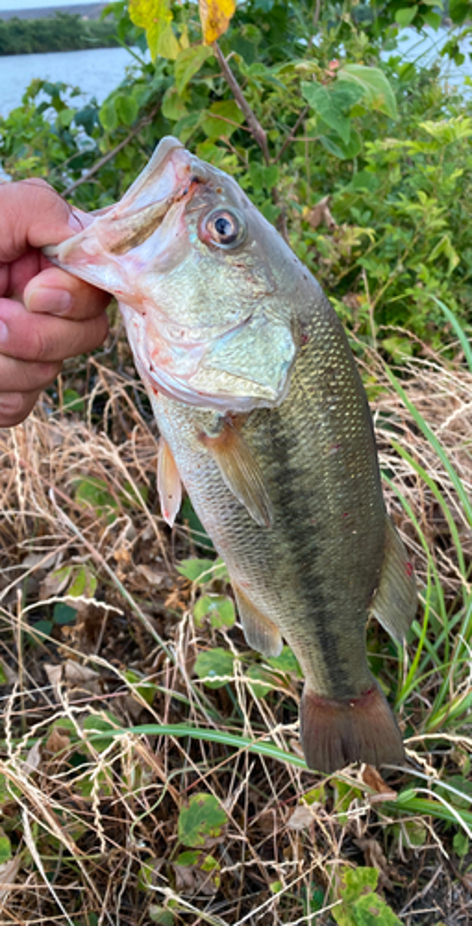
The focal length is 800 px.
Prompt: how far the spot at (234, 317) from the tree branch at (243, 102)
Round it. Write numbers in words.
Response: thirty-five centimetres

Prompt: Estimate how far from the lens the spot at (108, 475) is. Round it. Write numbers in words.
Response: eighty-two centimetres

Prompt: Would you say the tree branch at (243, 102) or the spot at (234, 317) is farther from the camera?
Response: the tree branch at (243, 102)

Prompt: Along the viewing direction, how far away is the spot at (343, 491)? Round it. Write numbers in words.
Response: forty-seven centimetres

